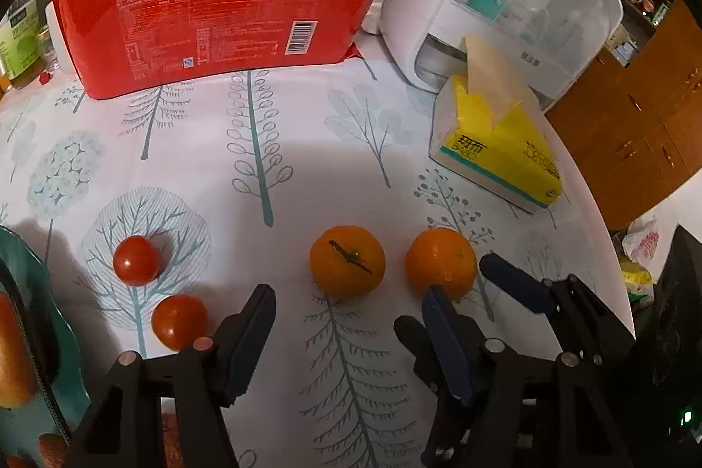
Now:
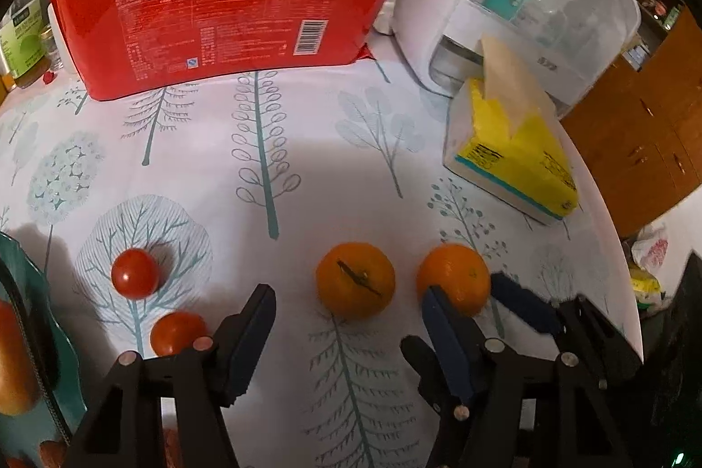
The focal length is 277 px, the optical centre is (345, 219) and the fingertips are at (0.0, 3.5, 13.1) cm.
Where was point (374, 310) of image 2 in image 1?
[366, 289]
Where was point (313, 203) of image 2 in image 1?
[305, 193]
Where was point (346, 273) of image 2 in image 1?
[338, 252]
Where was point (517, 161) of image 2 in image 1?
[498, 149]
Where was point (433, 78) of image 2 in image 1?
[419, 75]
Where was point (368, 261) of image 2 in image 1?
[359, 242]
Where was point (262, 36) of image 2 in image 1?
[255, 36]
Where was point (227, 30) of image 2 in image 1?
[222, 31]
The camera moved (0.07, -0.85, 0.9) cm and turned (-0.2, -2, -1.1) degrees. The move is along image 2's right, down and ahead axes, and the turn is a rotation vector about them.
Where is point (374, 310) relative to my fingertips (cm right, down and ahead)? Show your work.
In image 1: (366, 289)
Lens distortion: too large to triangulate
Depth by eye ≈ 12.5 cm
Right of the camera ≈ 1.4 cm
Down from the camera ≈ 4.3 cm
Offset = (right, down, depth) − fingertips = (1.4, 4.3, 12.5) − (0.0, 3.5, 13.1) = (1.4, 0.8, -0.6) cm
If I closed now, would that point be between the fingertips? yes
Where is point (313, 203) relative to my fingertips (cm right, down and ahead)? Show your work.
In image 1: (305, 193)
Lens distortion: small
With the camera's turn undone = (305, 193) rotated by (0.2, 2, 1.1) degrees = (315, 191)
Shift in y = 191 − 203 = -12 px
Pixels from centre = 191 − 219 = -28 px
Depth = (focal length × move down − pixels from centre × move ahead) ÷ shift = (277 × (-0.85) − (-28) × 0.9) ÷ (-12) = (-235.45 − (-25.2)) ÷ (-12) = -210.25 ÷ (-12) = 17.5 cm
Right of the camera = (x − centre x) × depth ÷ focal length = (313 − 345) × 17.5 ÷ 277 = -2.0 cm
Down from the camera = (y − centre y) × depth ÷ focal length = (203 − 219) × 17.5 ÷ 277 = -1.0 cm
Offset = (right, down, depth) − fingertips = (-2.0, -1.0, 17.5) − (0.0, 3.5, 13.1) = (-2.0, -4.5, 4.4) cm
If I closed now, would that point be between the fingertips? no
